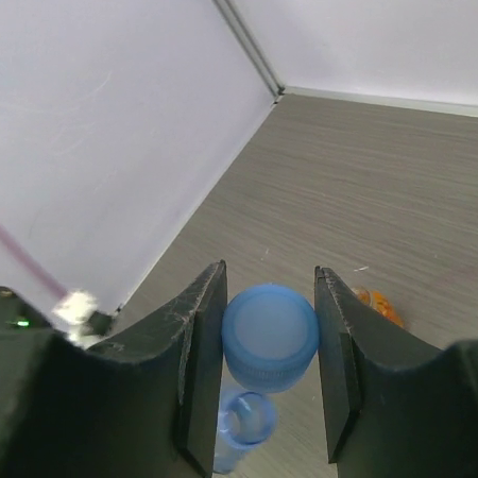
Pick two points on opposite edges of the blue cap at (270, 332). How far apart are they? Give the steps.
Actual span ≈ 3.4 cm
Edge pixels: (270, 284), (270, 392)
Span in pixels = 392 − 284 = 108 px
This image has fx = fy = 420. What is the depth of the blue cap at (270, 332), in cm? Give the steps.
Distance from the camera = focal length × actual span ÷ span in pixels = 420 × 3.4 ÷ 108 = 13.2 cm
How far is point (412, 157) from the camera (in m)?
0.720
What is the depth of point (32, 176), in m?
0.736
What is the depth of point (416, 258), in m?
0.615
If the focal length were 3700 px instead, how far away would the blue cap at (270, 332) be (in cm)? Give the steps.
Distance from the camera = focal length × actual span ÷ span in pixels = 3700 × 3.4 ÷ 108 = 116.5 cm
